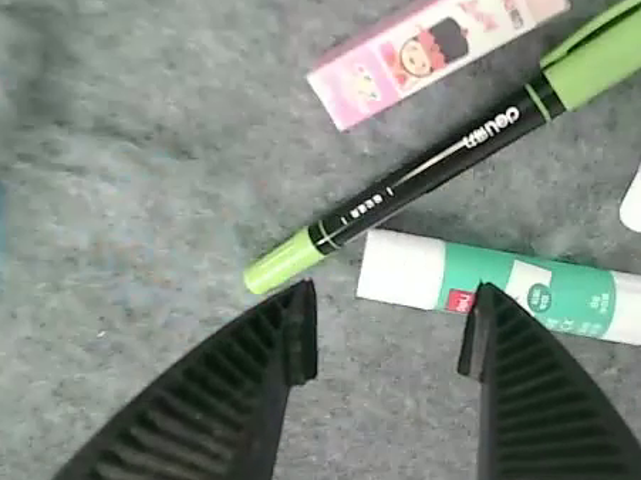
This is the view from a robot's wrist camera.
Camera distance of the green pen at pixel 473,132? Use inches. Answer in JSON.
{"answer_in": 6.2}
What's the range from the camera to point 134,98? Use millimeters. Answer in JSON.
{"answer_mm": 171}
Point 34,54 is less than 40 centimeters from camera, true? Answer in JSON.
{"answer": true}
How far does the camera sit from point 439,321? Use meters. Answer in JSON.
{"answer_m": 0.198}
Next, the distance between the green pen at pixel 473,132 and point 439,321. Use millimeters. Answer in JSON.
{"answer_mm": 66}
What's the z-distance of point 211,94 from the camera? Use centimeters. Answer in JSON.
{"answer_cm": 16.8}
